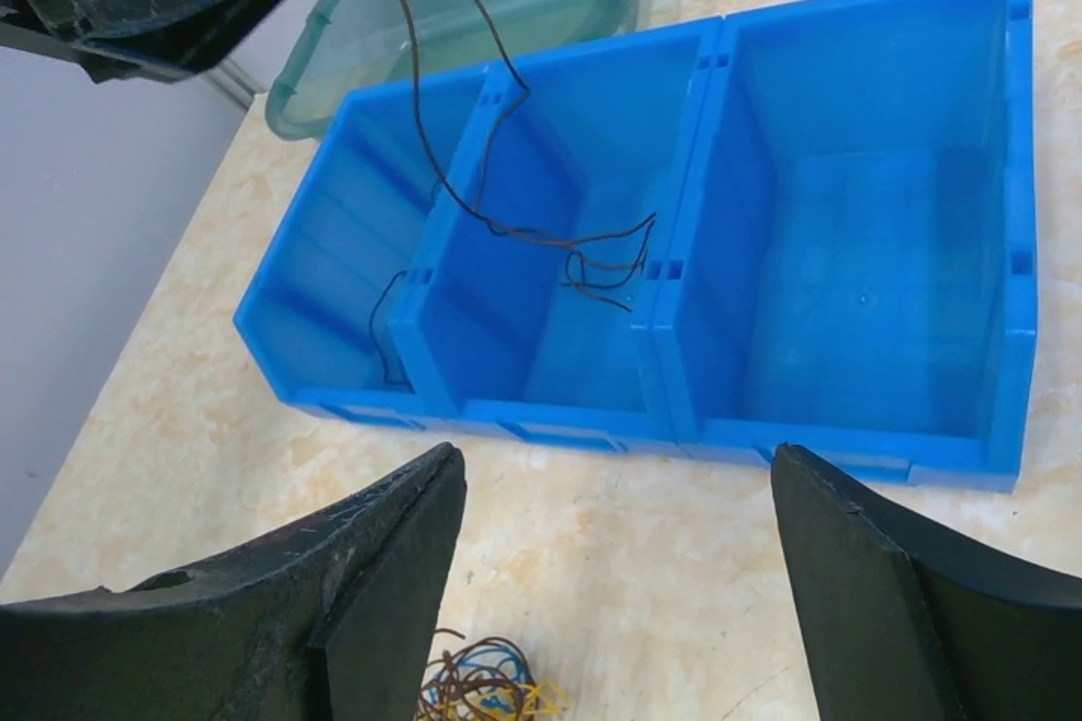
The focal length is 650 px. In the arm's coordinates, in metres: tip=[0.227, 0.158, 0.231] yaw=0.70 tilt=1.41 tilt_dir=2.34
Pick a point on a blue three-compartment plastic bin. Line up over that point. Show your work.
Blue three-compartment plastic bin: at (677, 301)
Going straight down, the gripper lands at: (797, 611)
Offset right in the picture ≈ -0.018 m
Offset up in the picture ≈ 0.117 m
Picture right, in the arm's axes = (cos(yaw), sin(yaw)) = (cos(0.70), sin(0.70)) = (0.765, 0.644)
Picture up, in the arm's axes = (-sin(yaw), cos(yaw)) = (-0.644, 0.765)
Move = offset right * picture right + offset up * picture up = -0.018 * (0.765, 0.644) + 0.117 * (-0.644, 0.765) = (-0.089, 0.078) m
Goal = tip + move = (0.227, 0.158) + (-0.089, 0.078) = (0.138, 0.236) m
Length of the move = sqrt((-0.089)^2 + 0.078^2) = 0.118 m
Already lined up (within 0.02 m)? 0.118 >= 0.02, so no
